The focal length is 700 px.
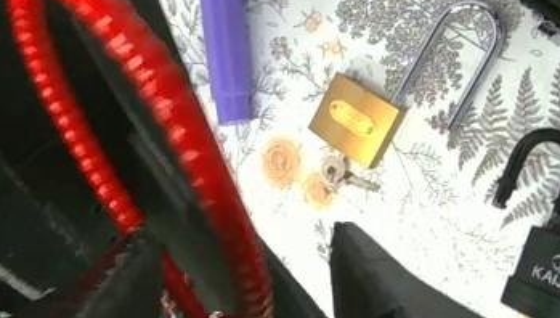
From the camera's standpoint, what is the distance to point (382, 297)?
0.10 m

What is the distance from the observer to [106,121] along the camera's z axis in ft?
0.51

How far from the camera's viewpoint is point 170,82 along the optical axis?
103mm

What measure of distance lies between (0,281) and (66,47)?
5.4 centimetres

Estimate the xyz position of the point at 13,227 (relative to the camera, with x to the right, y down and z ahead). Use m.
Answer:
(-0.054, 0.014, 0.138)

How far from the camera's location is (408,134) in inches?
18.07

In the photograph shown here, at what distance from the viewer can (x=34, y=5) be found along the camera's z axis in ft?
0.43

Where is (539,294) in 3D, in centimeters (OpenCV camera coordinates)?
(13.8, 7.2, 37.6)

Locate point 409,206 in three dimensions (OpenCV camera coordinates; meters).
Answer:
(0.084, 0.030, 0.456)

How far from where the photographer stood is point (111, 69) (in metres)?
0.14

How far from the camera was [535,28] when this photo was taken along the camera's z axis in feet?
1.36

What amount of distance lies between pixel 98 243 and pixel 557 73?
0.31 m

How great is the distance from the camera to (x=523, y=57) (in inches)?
16.39

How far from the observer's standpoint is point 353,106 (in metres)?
0.47

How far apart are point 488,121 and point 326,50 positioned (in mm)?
132

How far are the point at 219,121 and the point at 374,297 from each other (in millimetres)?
446

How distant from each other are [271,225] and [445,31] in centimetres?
18.8

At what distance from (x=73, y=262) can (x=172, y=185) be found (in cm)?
2.7
